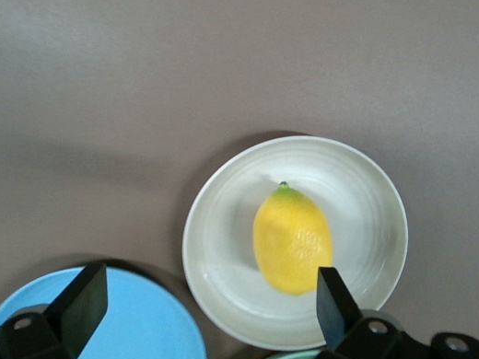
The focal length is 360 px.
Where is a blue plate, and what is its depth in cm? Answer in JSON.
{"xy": [146, 328], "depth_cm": 32.9}
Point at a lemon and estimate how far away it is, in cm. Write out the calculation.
Pixel: (292, 241)
Edges: (265, 279), (316, 204)
Size in pixels = sqrt((316 - 265)^2 + (279 - 204)^2) = 91 px
True size: about 7.2 cm
Distance = focal length * true size / size in pixels = 360 * 7.2 / 91 = 28.5 cm
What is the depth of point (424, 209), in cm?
33.8
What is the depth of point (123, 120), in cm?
30.7
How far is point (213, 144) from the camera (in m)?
0.315
